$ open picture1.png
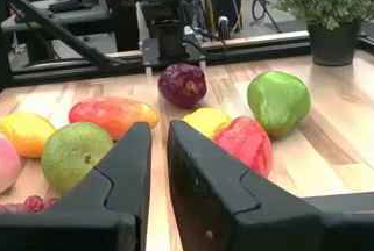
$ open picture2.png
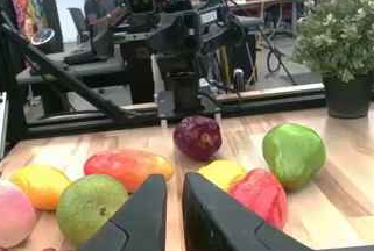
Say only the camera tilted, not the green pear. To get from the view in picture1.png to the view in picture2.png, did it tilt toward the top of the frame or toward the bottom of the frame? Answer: toward the top of the frame
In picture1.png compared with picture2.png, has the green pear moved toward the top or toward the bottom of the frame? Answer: toward the top
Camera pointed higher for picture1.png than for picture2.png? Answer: no
